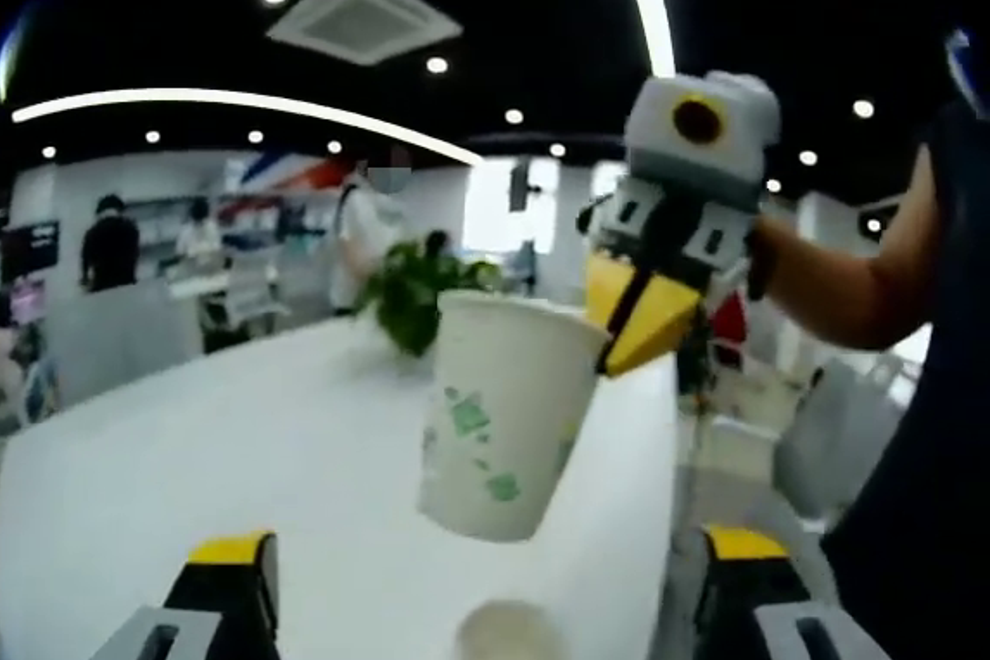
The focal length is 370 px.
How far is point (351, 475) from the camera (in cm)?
49.9
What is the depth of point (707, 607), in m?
0.067
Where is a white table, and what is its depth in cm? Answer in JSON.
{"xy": [211, 472], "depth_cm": 44.8}
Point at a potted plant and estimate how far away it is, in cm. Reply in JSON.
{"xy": [425, 289], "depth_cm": 73.6}
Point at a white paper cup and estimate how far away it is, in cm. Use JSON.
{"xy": [503, 415], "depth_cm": 11.7}
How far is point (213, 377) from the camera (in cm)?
76.0
